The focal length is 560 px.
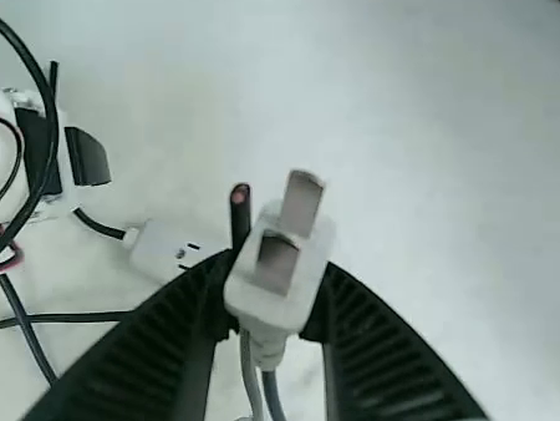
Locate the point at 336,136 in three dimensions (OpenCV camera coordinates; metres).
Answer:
(0.038, -0.050, 0.381)

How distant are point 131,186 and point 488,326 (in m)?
0.234

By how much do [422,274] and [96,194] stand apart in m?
0.209

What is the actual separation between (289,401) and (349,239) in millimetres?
103

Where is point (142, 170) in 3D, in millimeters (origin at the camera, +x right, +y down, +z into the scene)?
(-89, -26, 365)

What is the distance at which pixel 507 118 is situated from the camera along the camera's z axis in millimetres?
382

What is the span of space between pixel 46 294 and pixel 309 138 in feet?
0.623

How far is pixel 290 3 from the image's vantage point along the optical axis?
1.342ft

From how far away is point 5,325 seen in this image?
31.8cm

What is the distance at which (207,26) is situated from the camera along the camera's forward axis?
15.79 inches

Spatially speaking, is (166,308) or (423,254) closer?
(166,308)

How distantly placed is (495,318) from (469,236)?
0.169 ft

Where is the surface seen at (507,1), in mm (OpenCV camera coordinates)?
(168, -154, 417)

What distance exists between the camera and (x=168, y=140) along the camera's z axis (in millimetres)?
375

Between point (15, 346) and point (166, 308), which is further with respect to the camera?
point (15, 346)

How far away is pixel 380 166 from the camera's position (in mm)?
373

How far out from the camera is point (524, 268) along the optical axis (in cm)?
34.7

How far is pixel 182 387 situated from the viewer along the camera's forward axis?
9.5 cm

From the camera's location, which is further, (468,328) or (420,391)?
(468,328)

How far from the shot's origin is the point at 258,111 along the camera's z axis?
38.6 centimetres

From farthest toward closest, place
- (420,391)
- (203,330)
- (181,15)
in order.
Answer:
1. (181,15)
2. (203,330)
3. (420,391)

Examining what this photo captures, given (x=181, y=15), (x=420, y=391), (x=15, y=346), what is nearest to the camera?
(x=420, y=391)

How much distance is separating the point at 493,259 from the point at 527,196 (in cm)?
5.0
